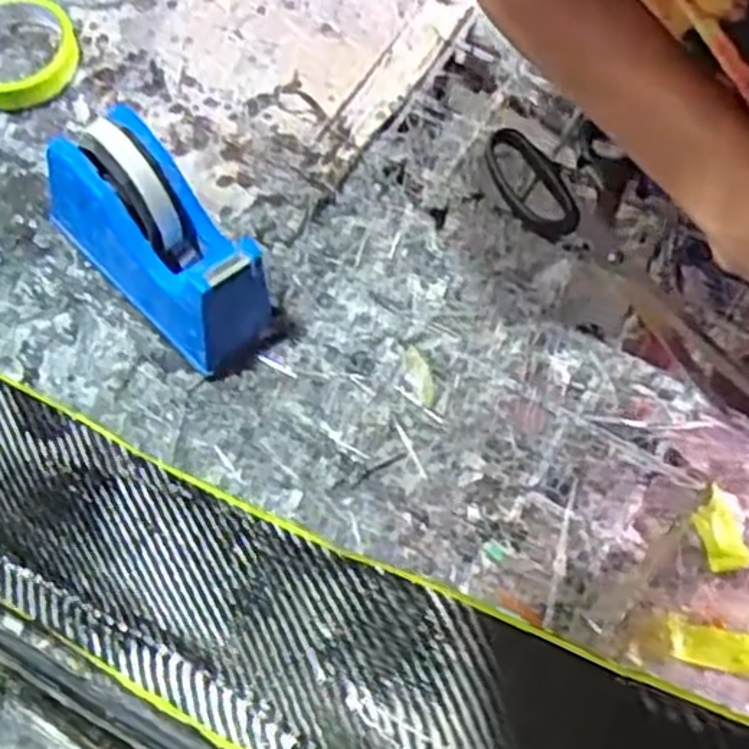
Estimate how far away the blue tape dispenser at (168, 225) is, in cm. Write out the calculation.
Endpoints: (56, 138), (253, 351)
Real size ≈ 17.6 cm
Size in the image = √((253 − 56)² + (351 − 138)²) = 290 px
Focal length ≈ 930 px
Depth = focal length × real size ÷ size in the image = 930 × 17.6 ÷ 290 = 56.4 cm
